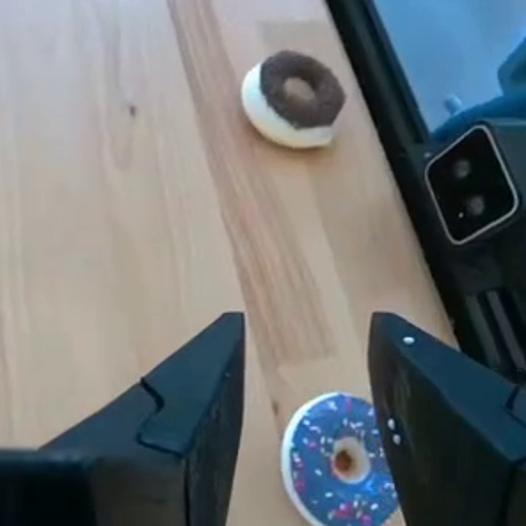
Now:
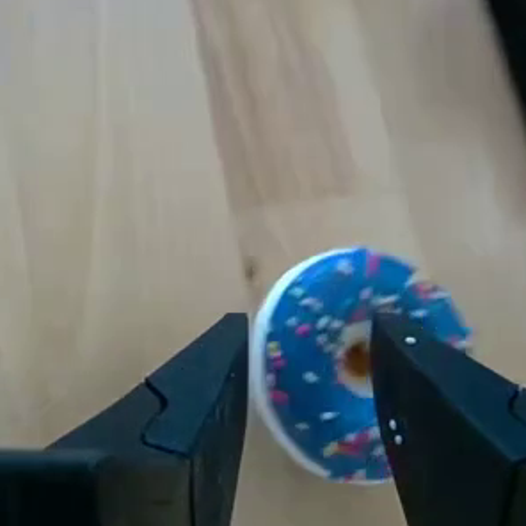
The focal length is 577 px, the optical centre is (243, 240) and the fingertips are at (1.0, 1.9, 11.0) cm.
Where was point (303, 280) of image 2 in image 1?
[309, 415]
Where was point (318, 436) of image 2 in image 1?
[325, 507]
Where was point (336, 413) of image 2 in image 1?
[334, 493]
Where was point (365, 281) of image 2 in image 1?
[344, 414]
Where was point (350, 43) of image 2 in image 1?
[324, 251]
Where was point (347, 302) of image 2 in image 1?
[335, 428]
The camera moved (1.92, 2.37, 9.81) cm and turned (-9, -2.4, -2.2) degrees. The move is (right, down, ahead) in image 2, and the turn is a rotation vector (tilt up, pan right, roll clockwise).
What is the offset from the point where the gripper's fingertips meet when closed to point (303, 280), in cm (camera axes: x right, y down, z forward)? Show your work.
Same point in image 1: (309, 415)
Lens distortion: too large to triangulate
Depth ≈ 12.5 cm
Right of the camera = (x − centre x) × depth / focal length = (303 − 243) × 12.5 / 577 = 1.3 cm
Down from the camera = (y − centre y) × depth / focal length = (280 − 240) × 12.5 / 577 = 0.9 cm
From the fingertips = (right, down, depth) − fingertips = (1.3, 0.9, 12.5) − (1.0, 1.9, 11.0) = (0.3, -1.0, 1.5) cm
Between the fingers? no
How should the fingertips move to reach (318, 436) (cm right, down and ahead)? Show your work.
Same point in image 1: (325, 507)
Lens distortion: small, but the point shifts too little to triangulate reliably
Depth ≈ 11.6 cm
Right of the camera = (x − centre x) × depth / focal length = (318 − 243) × 11.6 / 577 = 1.5 cm
Down from the camera = (y − centre y) × depth / focal length = (436 − 240) × 11.6 / 577 = 3.9 cm
From the fingertips = (right, down, depth) − fingertips = (1.5, 3.9, 11.6) − (1.0, 1.9, 11.0) = (0.5, 2.0, 0.6) cm
Between the fingers? no
